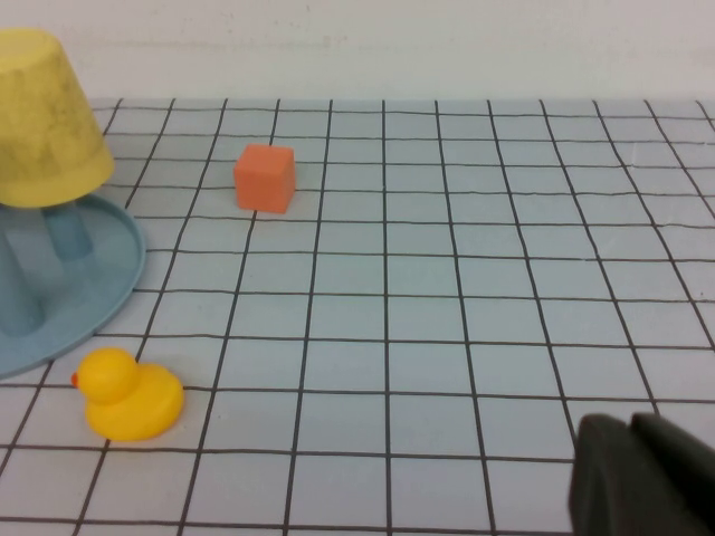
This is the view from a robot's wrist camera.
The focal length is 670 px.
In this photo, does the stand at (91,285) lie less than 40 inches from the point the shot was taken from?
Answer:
yes
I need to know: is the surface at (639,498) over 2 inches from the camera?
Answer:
yes
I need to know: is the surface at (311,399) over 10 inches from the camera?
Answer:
yes
